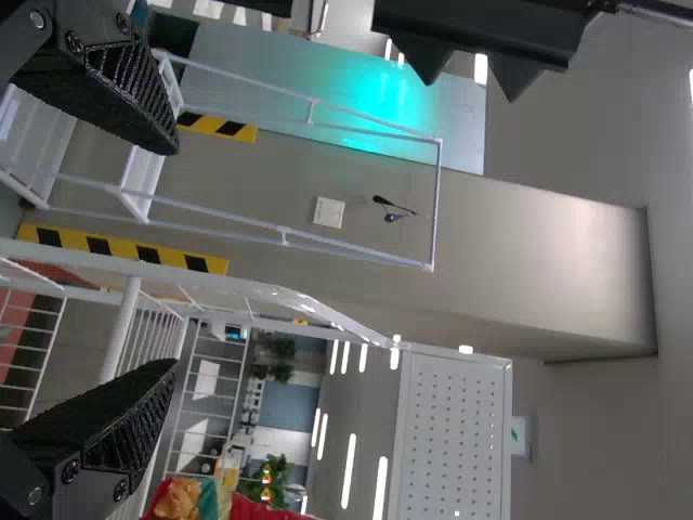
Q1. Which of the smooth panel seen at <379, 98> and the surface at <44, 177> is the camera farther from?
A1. the smooth panel seen at <379, 98>

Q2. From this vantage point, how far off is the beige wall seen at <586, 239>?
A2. about 6.5 ft

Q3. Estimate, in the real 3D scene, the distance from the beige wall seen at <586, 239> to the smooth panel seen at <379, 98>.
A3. about 3.9 ft

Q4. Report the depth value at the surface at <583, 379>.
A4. about 7.5 ft

